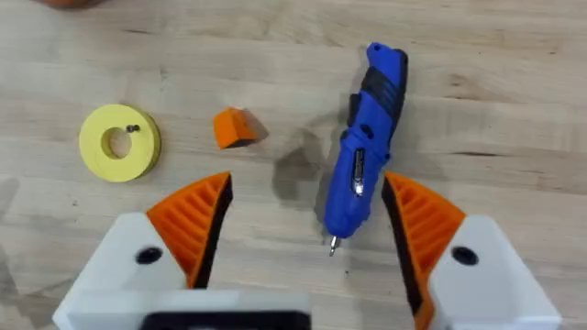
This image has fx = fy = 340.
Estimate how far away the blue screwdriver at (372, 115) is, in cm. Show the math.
Actual size ≈ 20.1 cm
Edges: (344, 237), (388, 47)
Size in pixels = √((388 − 344)² + (237 − 47)²) = 195 px
Distance = focal length × actual size / size in pixels = 340 × 20.1 / 195 = 35.0 cm
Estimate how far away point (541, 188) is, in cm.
37.5
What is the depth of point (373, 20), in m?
0.372
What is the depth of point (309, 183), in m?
0.391
